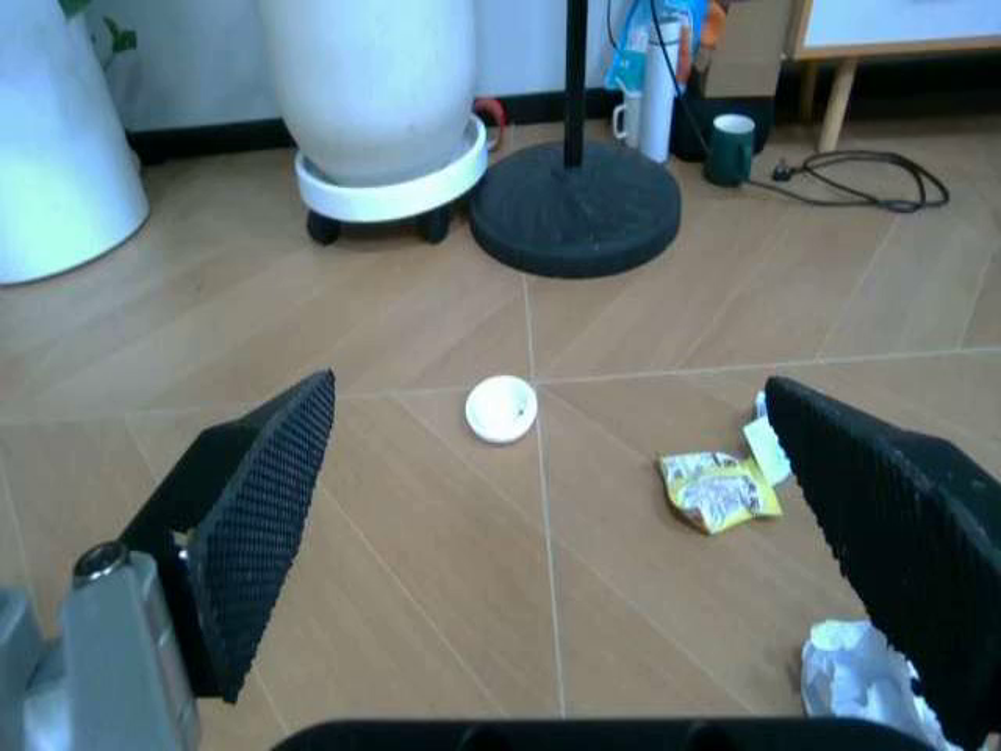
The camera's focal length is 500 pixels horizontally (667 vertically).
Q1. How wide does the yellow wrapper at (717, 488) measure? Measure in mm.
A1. 111 millimetres

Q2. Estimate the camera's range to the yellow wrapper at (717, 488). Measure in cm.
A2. 55.6 centimetres

